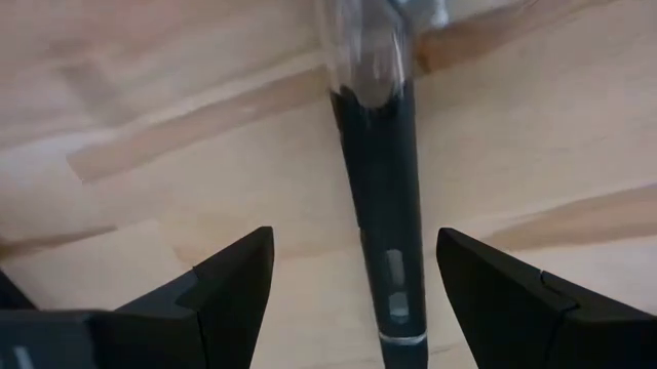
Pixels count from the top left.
larger camera distance the surface at (591, 176) or the black handle near (385, 205) - the surface at (591, 176)
the surface at (544, 68) range from camera - 13.4 cm
closest to lens, the surface at (534, 63) or the surface at (114, 237) - the surface at (534, 63)
3D dist the surface at (114, 237) to the black handle near (385, 205) - 15.1 cm
